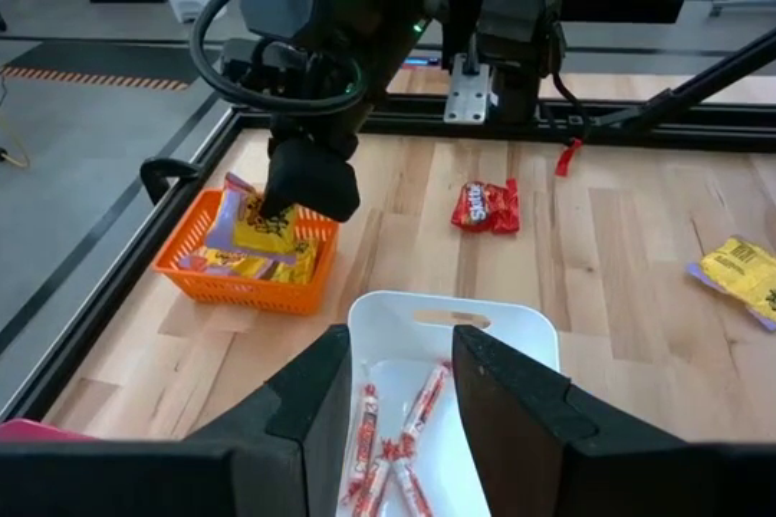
Prompt: If a sideways scanning beam hits the shiny red candy packet located at (486, 210) after the yellow candy packet located at (740, 270), is it travelling toward the right or left?
Response: left

Prompt: Would the left-right distance between the yellow candy packet located at (740, 270) and the shiny red candy packet located at (486, 210) start shrinking if the yellow candy packet located at (740, 270) rolled toward the left of the picture?
Response: yes

